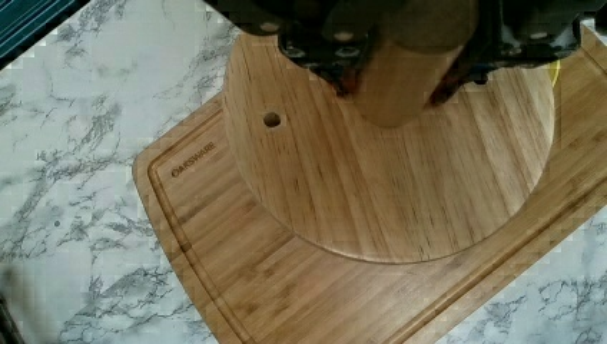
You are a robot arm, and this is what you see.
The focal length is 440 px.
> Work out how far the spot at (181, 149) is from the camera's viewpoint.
approx. 42.7 cm
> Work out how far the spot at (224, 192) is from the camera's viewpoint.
approx. 40.9 cm
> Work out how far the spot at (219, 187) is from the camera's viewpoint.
approx. 41.1 cm
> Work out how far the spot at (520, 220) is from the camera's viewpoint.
approx. 37.6 cm
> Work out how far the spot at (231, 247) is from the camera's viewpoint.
approx. 39.6 cm
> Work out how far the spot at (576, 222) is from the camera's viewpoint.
approx. 37.3 cm
